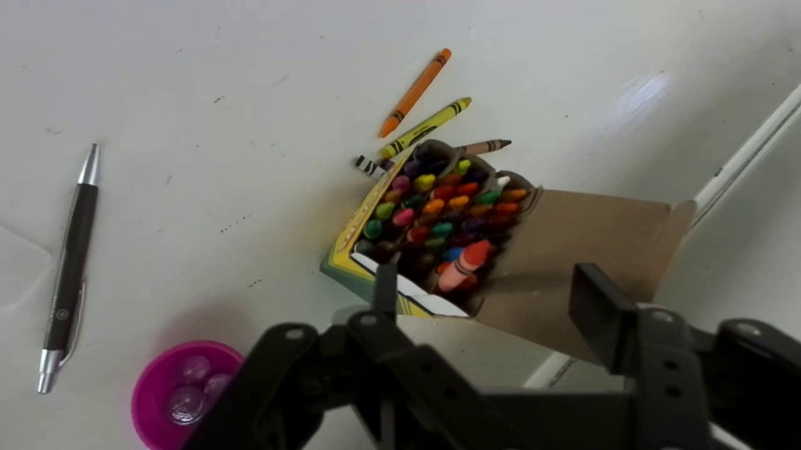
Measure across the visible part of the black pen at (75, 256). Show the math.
Actual span ≈ 13.7 cm
Edge pixels: (50, 390), (97, 144)
Span in pixels = √((97 - 50)² + (390 - 144)²) = 250 px
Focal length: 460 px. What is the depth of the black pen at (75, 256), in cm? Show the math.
Depth = focal length × actual span / span in pixels = 460 × 13.7 / 250 = 25.2 cm
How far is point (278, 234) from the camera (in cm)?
29.5
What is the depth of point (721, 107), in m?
0.457
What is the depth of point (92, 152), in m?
0.266
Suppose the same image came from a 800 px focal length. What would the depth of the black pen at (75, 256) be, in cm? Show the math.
Depth = focal length × actual span / span in pixels = 800 × 13.7 / 250 = 43.8 cm
